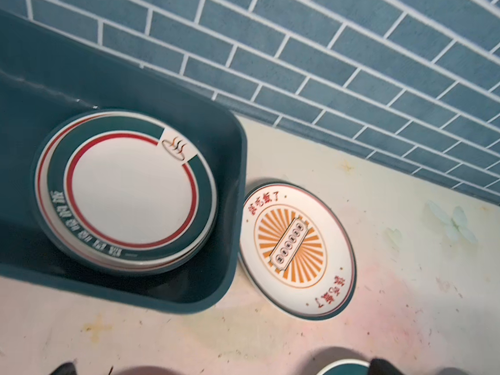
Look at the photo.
(1) Estimate the width of the teal-and-red-rimmed plate located at (125, 194): is it below 5 inches? Return a boolean.
Solution: False
(2) Which way, right or left, should the teal-and-red-rimmed plate located at (125, 194) be shifted to be centred horizontally in the image?
Solution: Right.
